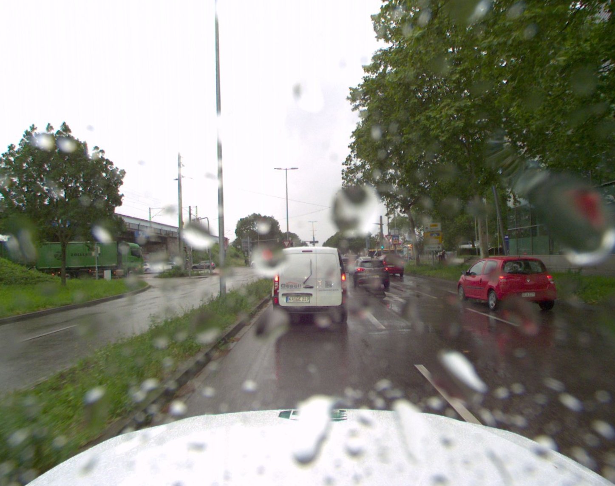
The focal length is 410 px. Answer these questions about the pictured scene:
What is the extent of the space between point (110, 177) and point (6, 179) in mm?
5538

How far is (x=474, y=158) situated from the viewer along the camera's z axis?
64.0ft

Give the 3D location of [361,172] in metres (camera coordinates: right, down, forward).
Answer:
(4.90, -6.27, 37.72)

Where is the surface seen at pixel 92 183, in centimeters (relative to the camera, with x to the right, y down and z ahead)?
(-1222, -330, 2337)

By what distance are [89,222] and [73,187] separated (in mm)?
4284

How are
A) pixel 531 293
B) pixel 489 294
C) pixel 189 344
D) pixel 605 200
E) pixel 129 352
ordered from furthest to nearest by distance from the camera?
pixel 605 200, pixel 489 294, pixel 531 293, pixel 189 344, pixel 129 352

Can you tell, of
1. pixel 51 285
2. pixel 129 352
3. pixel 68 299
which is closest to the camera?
pixel 129 352

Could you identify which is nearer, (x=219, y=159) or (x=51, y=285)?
(x=219, y=159)

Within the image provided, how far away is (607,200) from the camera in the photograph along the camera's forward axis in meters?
40.4

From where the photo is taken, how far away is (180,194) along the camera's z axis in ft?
141

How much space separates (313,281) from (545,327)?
6397 millimetres

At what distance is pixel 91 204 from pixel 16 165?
12.9 ft

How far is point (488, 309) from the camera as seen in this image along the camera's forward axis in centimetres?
1111

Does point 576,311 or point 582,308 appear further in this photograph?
point 576,311

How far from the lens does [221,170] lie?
11539 millimetres

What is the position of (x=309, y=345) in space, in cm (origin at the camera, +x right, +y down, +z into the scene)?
(4, 217, 875)

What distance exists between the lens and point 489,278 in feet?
37.9

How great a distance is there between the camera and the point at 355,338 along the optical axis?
8.73 m

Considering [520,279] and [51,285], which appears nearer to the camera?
[520,279]

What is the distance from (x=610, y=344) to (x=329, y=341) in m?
5.05

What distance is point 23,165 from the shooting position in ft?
69.0

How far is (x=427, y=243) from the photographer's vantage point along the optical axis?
109ft

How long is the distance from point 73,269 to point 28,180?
71.9 ft
